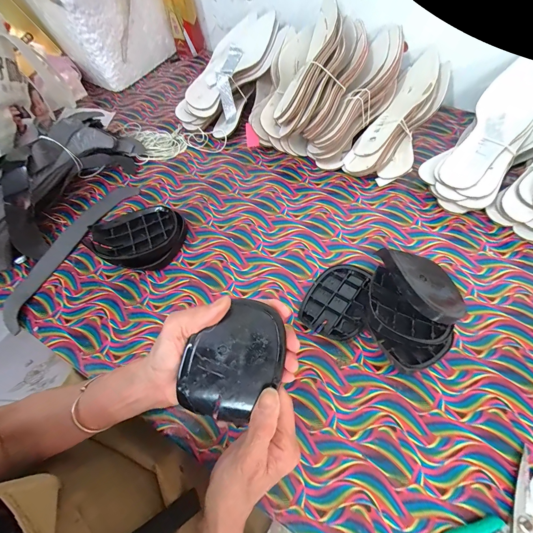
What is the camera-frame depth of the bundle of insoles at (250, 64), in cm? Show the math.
Opposite edges: (271, 11), (198, 131)
True span across the view ≈ 29.2 cm
Apparent span = √((271 − 198)² + (131 − 11)²) = 140 px
Focal length ≈ 270 px
Depth = focal length × true span ÷ apparent span = 270 × 29.2 ÷ 140 = 56.3 cm
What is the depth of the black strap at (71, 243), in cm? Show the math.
Opposite edges: (125, 186), (5, 326)
True span across the view ≈ 30.1 cm
Apparent span = √((125 − 5)² + (326 − 186)²) = 184 px
Depth = focal length × true span ÷ apparent span = 270 × 30.1 ÷ 184 = 44.2 cm
